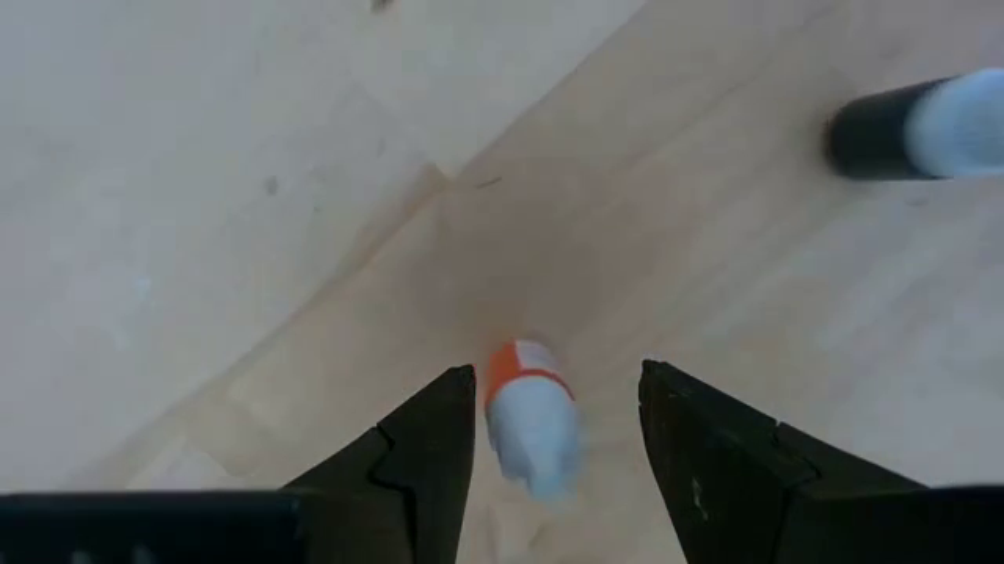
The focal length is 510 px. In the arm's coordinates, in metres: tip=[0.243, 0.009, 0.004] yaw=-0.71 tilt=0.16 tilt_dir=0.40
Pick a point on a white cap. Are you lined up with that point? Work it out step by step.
White cap: at (526, 422)
Going straight down, the gripper lands at: (553, 375)
Gap right in the picture ≈ -0.007 m
Gap up in the picture ≈ -0.002 m
Picture right, in the arm's axes = (cos(yaw), sin(yaw)) = (cos(-0.71), sin(-0.71)) = (0.758, -0.652)
Picture up, in the arm's axes = (-sin(yaw), cos(yaw)) = (0.652, 0.758)
Move = gap right × picture right + gap up × picture up = -0.007 × (0.758, -0.652) + (-0.002) × (0.652, 0.758) = (-0.007, 0.003) m
New position = tip + move = (0.243, 0.009) + (-0.007, 0.003) = (0.236, 0.012) m
Length of the move = √((-0.007)² + 0.003²) = 0.008 m
Lined up (within 0.02 m)? 0.008 < 0.02, so yes
